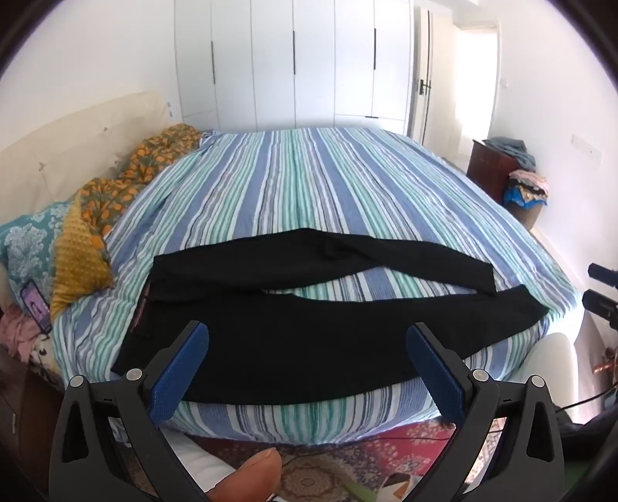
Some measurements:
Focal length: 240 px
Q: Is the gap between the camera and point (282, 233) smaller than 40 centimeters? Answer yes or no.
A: no
